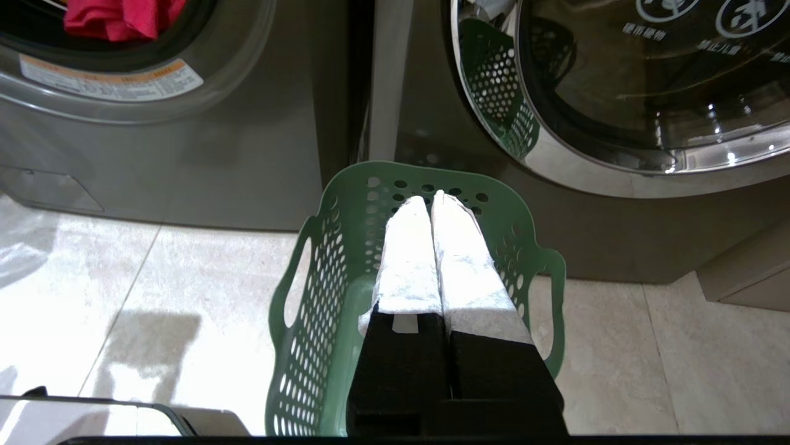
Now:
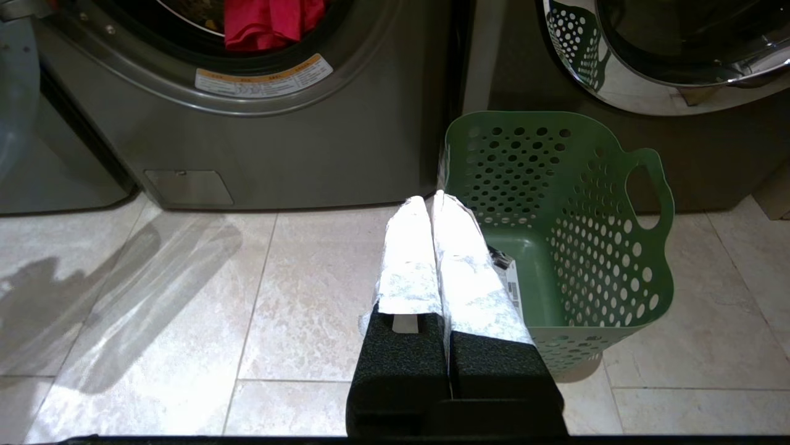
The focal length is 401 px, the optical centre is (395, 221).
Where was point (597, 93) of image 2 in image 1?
[522, 159]
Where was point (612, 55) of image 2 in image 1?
[541, 125]
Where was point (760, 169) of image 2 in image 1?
[702, 252]
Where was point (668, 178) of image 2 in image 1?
[603, 251]
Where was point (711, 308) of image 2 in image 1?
[623, 401]
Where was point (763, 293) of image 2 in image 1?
[681, 388]
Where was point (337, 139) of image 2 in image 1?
[218, 161]
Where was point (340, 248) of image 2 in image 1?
[225, 279]
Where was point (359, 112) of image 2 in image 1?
[240, 135]
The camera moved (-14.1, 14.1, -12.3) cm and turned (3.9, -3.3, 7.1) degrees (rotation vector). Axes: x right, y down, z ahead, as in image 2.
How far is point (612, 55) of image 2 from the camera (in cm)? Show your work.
Match in image 1: (541, 125)
Lens distortion: small
Without the rotation = (541, 125) rotated by (-3.9, 3.3, -7.1) degrees = (554, 133)
Parallax in y = 133 - 55 = 78 px
Pixels from centre = 133 - 221 = -88 px
Depth = (focal length × move down - pixels from centre × move ahead) / parallax = (401 × 14.1 - (-88) × (-12.3)) / 78 = (5654.1 - 1082.4) / 78 = 4571.7 / 78 = 58.6 cm
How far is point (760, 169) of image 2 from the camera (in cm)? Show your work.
Match in image 1: (702, 252)
Lens distortion: small
Without the rotation = (702, 252) rotated by (-3.9, 3.3, -7.1) degrees = (745, 240)
Parallax in y = 240 - 169 = 71 px
Pixels from centre = 240 - 221 = 19 px
Depth = (focal length × move down - pixels from centre × move ahead) / parallax = (401 × 14.1 - 19 × (-12.3)) / 71 = (5654.1 - (-233.7)) / 71 = 5887.8 / 71 = 82.9 cm
